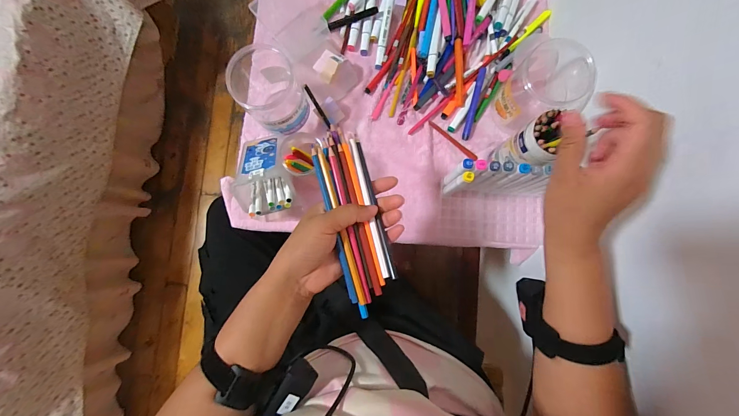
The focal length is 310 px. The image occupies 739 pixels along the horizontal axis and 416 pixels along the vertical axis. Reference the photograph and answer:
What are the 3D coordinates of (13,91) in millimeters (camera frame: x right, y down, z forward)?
(-797, -260, 700)

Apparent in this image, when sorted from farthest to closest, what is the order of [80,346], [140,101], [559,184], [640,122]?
[140,101], [80,346], [559,184], [640,122]

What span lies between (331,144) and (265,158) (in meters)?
0.20

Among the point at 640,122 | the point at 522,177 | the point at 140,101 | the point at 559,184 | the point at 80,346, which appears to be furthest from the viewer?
the point at 140,101

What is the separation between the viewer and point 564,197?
0.29 metres

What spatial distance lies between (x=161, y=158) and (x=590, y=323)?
1302 mm

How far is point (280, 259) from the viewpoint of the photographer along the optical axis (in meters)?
0.32

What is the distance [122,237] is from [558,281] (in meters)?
1.20

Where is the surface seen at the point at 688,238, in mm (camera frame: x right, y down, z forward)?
(309, 30, 303)

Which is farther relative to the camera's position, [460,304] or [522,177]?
[460,304]

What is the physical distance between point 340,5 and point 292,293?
1.880 feet

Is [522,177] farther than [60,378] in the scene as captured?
No

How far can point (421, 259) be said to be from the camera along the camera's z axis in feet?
3.44

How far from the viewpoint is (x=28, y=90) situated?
717 mm

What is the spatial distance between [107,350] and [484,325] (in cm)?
112.4

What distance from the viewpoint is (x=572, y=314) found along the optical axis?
0.31 m

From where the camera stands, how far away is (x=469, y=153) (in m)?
0.59

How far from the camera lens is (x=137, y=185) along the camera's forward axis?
40.01 inches

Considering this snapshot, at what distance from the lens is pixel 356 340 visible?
430mm

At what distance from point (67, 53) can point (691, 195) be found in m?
1.23

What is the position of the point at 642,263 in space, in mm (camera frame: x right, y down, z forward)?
(303, 62, 346)

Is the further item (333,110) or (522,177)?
(333,110)

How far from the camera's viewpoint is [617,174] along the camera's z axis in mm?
259
